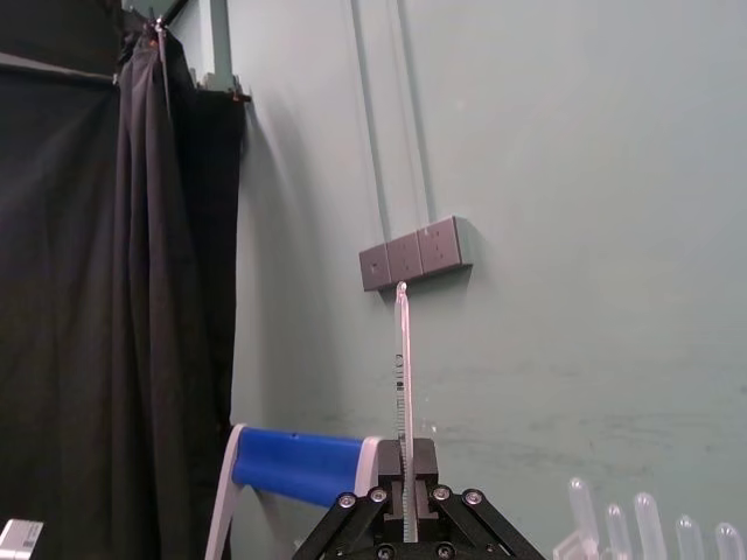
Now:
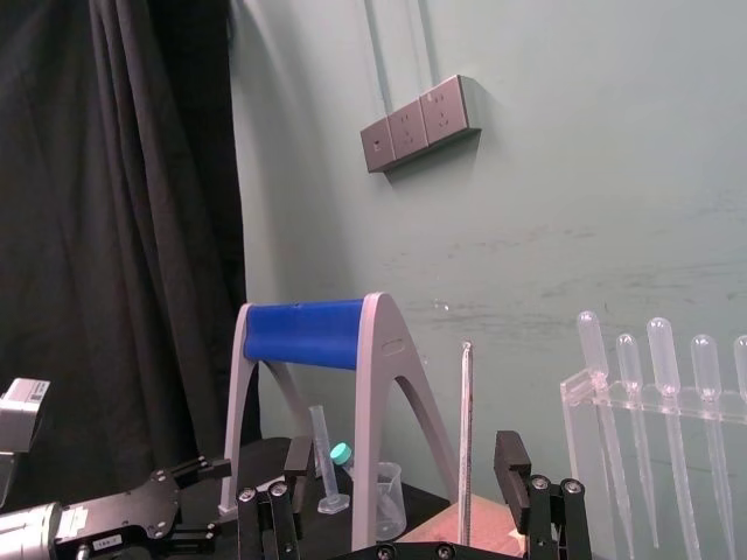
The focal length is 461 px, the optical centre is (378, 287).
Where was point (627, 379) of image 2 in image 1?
[617, 548]
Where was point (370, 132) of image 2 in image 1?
[368, 254]
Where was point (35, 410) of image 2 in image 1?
[26, 557]
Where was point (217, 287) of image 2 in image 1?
[205, 392]
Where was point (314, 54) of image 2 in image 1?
[320, 177]
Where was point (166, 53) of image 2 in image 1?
[182, 164]
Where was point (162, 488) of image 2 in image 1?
out of view
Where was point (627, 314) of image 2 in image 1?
[611, 454]
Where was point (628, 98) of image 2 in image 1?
[605, 254]
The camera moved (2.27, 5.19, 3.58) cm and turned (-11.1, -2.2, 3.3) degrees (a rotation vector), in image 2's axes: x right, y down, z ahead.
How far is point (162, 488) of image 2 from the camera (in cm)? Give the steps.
In image 1: out of view, so can't triangulate
Estimated depth ≈ 43.3 cm
